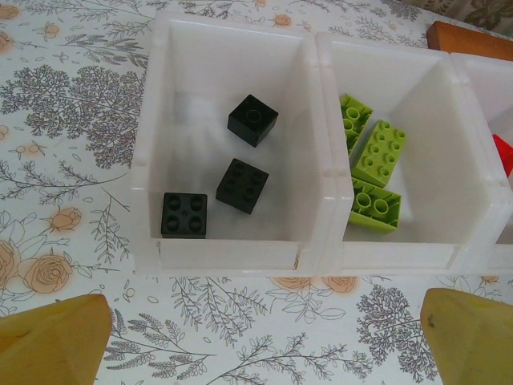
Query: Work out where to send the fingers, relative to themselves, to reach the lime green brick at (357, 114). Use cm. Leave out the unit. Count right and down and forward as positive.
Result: (+8.9, -1.0, +22.7)
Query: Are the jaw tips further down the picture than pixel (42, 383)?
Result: no
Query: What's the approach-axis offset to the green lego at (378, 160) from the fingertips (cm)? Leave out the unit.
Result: 19.4
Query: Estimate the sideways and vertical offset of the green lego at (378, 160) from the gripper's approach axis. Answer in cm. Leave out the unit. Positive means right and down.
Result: (+10.4, +2.3)
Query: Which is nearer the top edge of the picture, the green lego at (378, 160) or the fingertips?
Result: the green lego at (378, 160)
